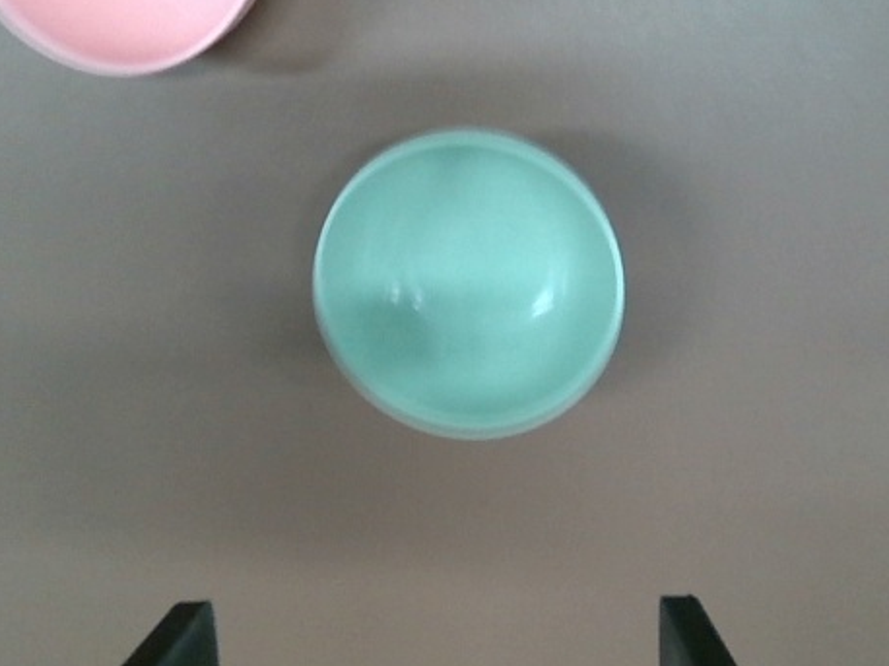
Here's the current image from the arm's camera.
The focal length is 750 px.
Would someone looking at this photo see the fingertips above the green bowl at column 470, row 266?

no

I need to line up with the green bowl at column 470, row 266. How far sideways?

right: 0.003m

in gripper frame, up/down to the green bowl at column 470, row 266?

up: 0.068m

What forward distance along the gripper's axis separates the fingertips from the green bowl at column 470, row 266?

0.217m

